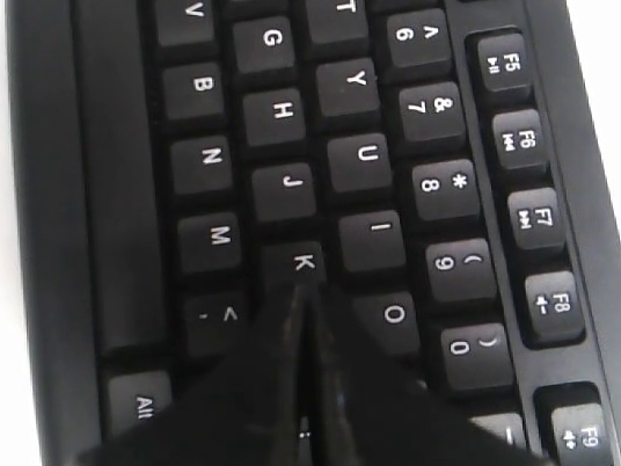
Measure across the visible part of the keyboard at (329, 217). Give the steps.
True span ≈ 14.7 cm
Edges: (21, 217), (612, 217)
Span in pixels = 612 - 21 = 591 px
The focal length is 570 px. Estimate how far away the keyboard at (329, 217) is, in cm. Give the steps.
Distance from the camera = focal length × true span / span in pixels = 570 × 14.7 / 591 = 14.2 cm
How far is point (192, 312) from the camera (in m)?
0.136
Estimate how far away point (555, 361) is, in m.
0.133
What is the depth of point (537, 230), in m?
0.135
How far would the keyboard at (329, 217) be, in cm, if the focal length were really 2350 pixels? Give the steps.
Distance from the camera = focal length × true span / span in pixels = 2350 × 14.7 / 591 = 58.5 cm
